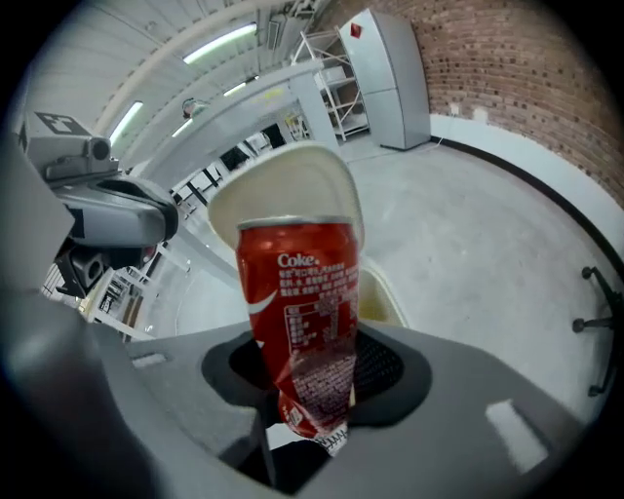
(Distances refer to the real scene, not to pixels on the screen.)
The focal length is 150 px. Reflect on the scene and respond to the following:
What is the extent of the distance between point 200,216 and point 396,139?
11.513ft

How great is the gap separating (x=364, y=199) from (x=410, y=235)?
46.8 centimetres

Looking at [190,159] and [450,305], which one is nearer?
[190,159]

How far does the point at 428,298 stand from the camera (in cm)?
49.9

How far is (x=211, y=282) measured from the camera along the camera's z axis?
1.12m

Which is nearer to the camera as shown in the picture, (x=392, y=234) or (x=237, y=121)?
(x=237, y=121)

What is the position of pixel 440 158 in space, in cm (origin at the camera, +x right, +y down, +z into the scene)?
(116.1, -84.7, 103.8)

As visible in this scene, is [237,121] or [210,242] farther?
[210,242]

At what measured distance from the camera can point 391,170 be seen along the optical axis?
116.2 cm

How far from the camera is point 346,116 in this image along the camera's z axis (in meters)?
2.30

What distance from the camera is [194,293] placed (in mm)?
1120

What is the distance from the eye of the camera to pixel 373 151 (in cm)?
153.8

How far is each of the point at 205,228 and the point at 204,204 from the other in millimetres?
435

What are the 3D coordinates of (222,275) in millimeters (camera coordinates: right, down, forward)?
(-346, 102, 480)

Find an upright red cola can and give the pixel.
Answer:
(301,293)

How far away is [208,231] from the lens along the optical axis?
72.93 inches

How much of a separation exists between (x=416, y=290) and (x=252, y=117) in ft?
2.55

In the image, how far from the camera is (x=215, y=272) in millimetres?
469
